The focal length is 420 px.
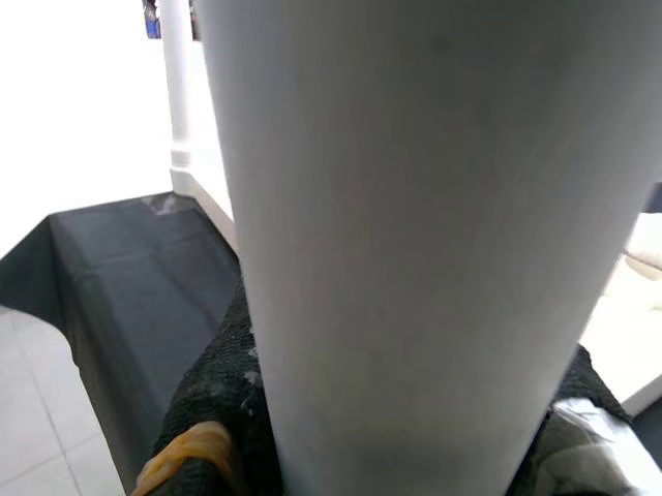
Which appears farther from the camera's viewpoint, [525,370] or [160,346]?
[160,346]

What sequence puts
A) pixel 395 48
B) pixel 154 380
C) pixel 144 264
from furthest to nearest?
1. pixel 144 264
2. pixel 154 380
3. pixel 395 48

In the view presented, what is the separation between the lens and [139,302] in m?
0.285

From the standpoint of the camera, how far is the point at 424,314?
0.049 metres

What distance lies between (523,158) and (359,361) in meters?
0.032

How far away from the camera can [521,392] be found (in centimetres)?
5.7

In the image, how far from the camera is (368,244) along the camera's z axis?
0.046 m

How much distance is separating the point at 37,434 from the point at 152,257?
0.802m

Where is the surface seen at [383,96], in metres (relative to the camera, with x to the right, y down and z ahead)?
(0.005, -0.014, 0.040)

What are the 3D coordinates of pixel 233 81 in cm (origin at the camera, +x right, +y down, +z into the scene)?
(-1.1, -1.8, 4.5)

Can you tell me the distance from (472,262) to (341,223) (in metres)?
0.015

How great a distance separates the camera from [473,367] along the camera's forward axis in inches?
2.08

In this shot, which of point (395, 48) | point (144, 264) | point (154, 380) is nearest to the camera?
point (395, 48)

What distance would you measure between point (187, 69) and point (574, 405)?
47.3cm

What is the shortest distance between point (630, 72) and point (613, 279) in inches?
13.01

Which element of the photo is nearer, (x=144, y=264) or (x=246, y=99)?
(x=246, y=99)

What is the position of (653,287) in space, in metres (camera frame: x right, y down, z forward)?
(0.233, 0.032, 0.302)

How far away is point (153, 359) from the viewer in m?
0.242

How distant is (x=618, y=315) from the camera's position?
10.58 inches

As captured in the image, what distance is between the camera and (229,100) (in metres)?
0.047

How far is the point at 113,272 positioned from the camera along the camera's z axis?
313 millimetres

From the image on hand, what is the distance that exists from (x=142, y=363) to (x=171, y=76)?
0.320 meters
